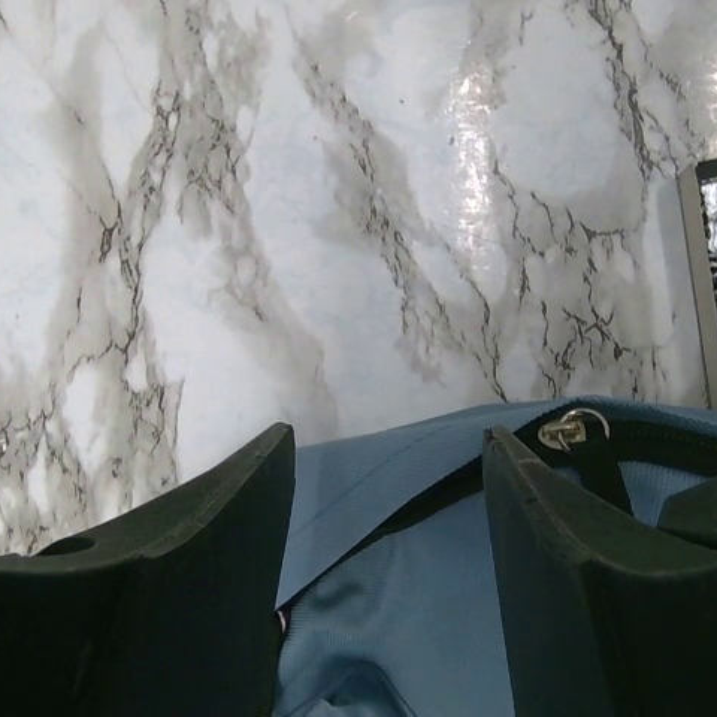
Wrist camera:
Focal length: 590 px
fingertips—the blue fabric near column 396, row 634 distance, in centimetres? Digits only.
9.3
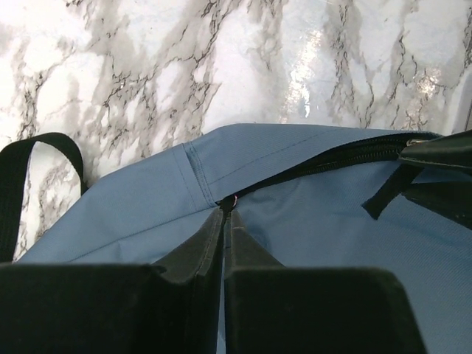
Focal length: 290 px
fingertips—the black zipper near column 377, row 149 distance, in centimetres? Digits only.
10.1
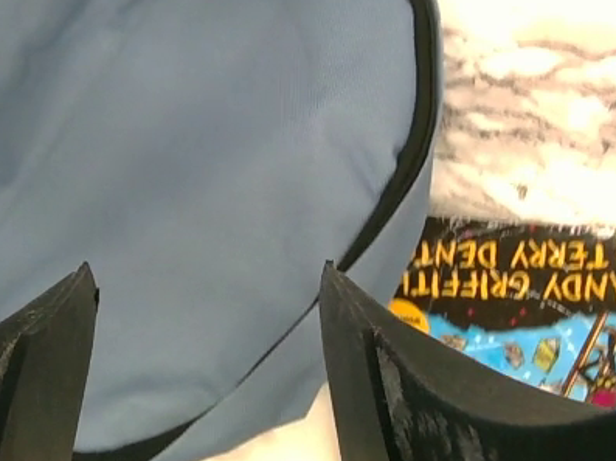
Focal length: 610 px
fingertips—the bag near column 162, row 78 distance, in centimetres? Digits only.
18.1
